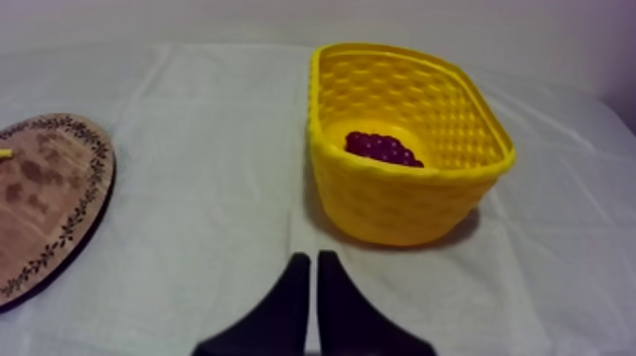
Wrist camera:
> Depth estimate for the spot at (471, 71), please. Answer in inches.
24 inches
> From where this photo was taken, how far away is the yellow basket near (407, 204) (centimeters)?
27 centimeters
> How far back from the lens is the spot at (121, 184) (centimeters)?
34 centimeters
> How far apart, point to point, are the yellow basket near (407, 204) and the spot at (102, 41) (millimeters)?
643 millimeters
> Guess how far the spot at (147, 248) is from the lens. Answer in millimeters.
295 millimeters
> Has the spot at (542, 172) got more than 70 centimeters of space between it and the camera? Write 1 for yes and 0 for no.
0
